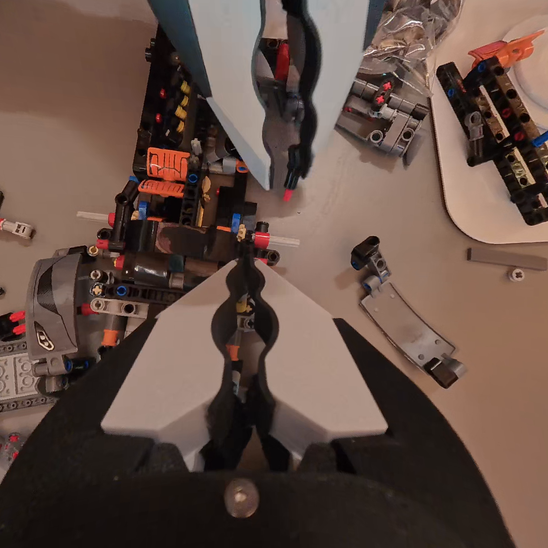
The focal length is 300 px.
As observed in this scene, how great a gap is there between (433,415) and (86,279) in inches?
6.67

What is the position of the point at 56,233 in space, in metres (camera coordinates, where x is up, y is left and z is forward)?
(0.025, 0.139, 0.178)

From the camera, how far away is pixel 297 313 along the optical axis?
0.324ft

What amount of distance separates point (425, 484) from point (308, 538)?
2.6 cm

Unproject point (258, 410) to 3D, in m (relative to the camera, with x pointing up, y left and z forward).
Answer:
(-0.081, 0.010, 0.170)

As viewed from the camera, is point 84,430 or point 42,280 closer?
point 84,430

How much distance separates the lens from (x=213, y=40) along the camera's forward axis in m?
0.116

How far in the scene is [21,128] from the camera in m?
0.188

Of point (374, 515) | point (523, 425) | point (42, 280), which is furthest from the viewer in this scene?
point (523, 425)

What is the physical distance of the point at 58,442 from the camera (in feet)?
0.178

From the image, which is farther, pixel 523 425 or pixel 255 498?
pixel 523 425

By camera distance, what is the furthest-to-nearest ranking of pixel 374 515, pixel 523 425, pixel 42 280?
1. pixel 523 425
2. pixel 42 280
3. pixel 374 515

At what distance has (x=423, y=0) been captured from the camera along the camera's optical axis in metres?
0.205

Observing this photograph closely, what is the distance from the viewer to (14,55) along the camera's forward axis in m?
0.197

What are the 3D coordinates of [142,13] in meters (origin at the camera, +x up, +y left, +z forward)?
(0.182, 0.094, 0.214)

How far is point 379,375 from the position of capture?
7.8 centimetres

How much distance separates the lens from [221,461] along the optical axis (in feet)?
0.525

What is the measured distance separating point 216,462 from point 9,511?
0.134m

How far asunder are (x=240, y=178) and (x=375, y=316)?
0.120 metres

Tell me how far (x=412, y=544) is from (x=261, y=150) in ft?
0.498

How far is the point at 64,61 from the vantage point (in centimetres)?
20.0

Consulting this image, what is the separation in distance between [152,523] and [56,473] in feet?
0.076
